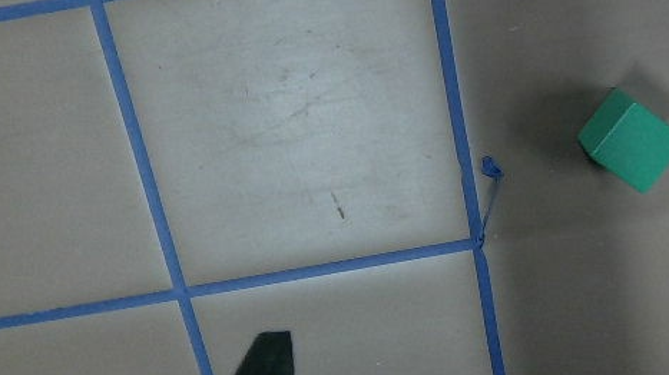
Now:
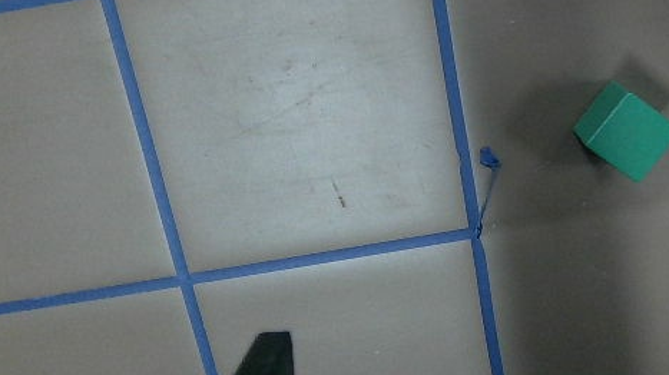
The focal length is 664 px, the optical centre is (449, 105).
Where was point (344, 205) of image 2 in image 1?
[343, 216]
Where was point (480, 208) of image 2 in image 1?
[482, 218]
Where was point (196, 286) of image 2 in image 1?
[194, 300]
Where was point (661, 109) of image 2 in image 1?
[666, 118]
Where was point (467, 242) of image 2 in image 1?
[469, 253]
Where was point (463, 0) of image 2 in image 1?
[464, 7]
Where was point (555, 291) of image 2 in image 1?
[558, 301]
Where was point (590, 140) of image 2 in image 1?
[596, 151]
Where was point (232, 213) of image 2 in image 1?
[229, 226]
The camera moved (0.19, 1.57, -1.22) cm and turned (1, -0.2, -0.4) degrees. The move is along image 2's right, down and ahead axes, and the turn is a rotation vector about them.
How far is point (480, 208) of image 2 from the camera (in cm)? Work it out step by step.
Same point in image 1: (482, 218)
Lens distortion: small
Corrected for the turn = (482, 218) rotated by (-1, 0.2, 0.4) degrees = (484, 230)
Disparity in y = 230 - 208 = 22 px
Pixels from centre = 230 - 105 = 125 px
Depth = (focal length * move down - pixels from centre * move ahead) / disparity = (664 * 1.57 - 125 * (-1.22)) / 22 = (1042.48 - (-152.5)) / 22 = 1194.98 / 22 = 54.3 cm
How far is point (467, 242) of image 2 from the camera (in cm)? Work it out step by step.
Same point in image 1: (469, 253)
Lens distortion: small
Corrected for the turn = (469, 253) rotated by (-1, 0.2, 0.4) degrees = (470, 265)
Disparity in y = 265 - 242 = 23 px
Pixels from centre = 265 - 105 = 160 px
Depth = (focal length * move down - pixels from centre * move ahead) / disparity = (664 * 1.57 - 160 * (-1.22)) / 23 = (1042.48 - (-195.2)) / 23 = 1237.68 / 23 = 53.8 cm
